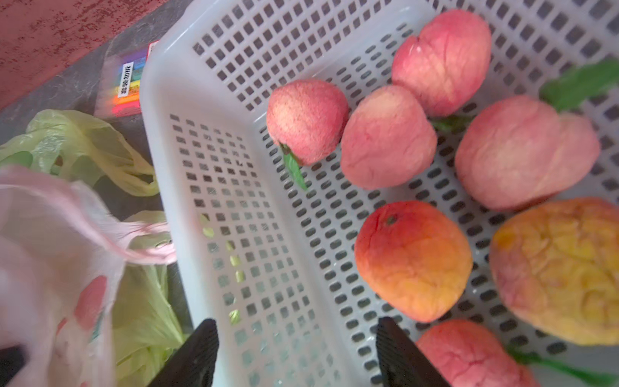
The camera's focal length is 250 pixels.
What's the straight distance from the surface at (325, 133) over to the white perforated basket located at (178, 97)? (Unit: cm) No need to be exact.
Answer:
12 centimeters
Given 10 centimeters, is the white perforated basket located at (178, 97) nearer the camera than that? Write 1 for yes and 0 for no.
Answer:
0
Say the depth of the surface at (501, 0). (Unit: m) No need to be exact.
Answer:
0.16 meters
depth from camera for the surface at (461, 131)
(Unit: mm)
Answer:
207 millimeters
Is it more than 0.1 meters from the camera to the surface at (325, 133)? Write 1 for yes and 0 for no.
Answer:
1
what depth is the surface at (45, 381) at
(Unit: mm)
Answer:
183 millimeters
